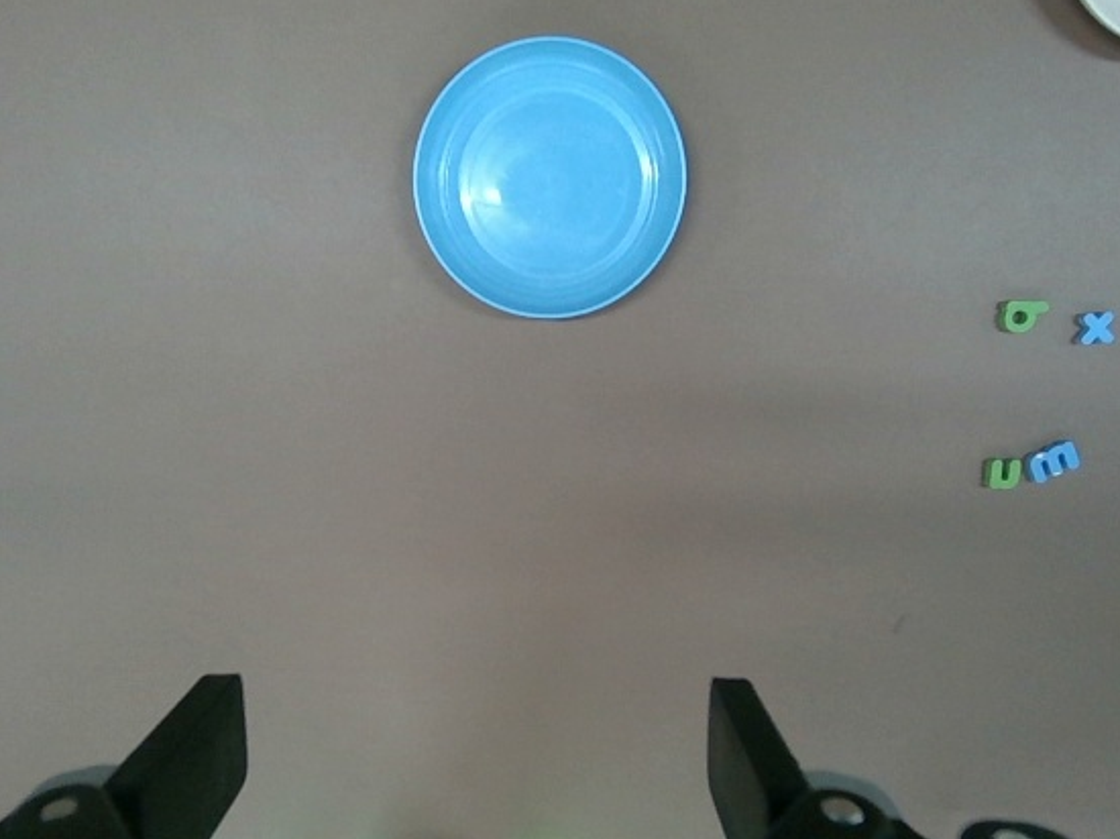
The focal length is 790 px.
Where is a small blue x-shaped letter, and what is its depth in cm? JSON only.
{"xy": [1096, 324], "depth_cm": 60.6}
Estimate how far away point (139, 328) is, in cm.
62.4
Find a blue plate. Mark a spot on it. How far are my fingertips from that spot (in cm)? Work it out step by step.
Where the fingertips would meet: at (476, 722), depth ≈ 16.4 cm
Blue plate: at (548, 155), depth ≈ 59.2 cm
Forward = object depth - fingertip depth = 59.2 - 16.4 = 42.8 cm
Right of the fingertips ≈ 2.8 cm
Down from the fingertips ≈ -26.4 cm
Total distance = √(forward² + right² + down²) = √(42.8² + 2.8² + (-26.4)²) = 50.4 cm
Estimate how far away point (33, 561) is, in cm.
65.9
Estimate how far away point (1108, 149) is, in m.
0.590
